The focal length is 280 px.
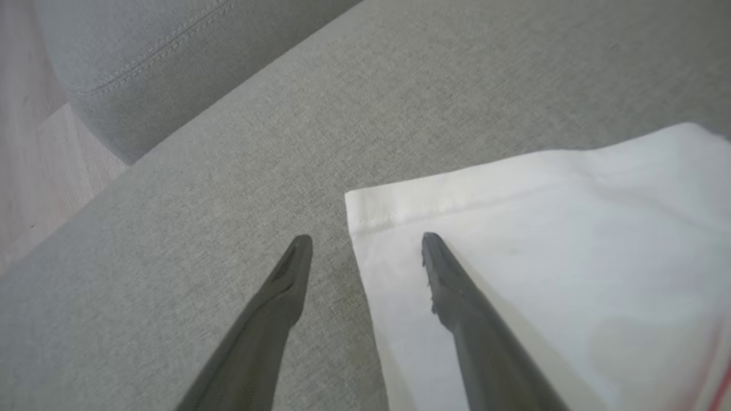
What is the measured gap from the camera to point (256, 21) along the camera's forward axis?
0.855ft

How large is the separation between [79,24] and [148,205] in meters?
0.294

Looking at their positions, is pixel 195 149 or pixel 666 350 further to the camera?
pixel 195 149

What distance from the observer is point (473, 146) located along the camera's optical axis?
0.395ft

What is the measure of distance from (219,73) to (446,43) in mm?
231

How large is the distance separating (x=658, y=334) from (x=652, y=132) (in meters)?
0.077

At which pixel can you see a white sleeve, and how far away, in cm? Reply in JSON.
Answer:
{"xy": [542, 229], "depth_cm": 10.4}

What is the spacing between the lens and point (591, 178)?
106 millimetres

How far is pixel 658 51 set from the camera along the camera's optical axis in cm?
11.8

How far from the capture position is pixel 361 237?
0.117 meters

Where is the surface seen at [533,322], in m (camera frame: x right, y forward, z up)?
(0.058, 0.094, -0.043)

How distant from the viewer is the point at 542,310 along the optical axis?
0.311 ft

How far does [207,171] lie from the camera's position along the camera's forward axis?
5.86 inches

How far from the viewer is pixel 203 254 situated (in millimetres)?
131

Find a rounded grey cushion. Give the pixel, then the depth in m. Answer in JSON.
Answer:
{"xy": [171, 57], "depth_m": 0.255}

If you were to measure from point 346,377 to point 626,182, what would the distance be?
0.423 feet

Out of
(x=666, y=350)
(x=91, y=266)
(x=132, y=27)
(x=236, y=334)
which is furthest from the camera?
(x=132, y=27)

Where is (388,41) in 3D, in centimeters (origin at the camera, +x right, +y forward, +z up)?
(1.3, 15.3, 8.6)

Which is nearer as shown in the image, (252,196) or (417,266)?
(417,266)
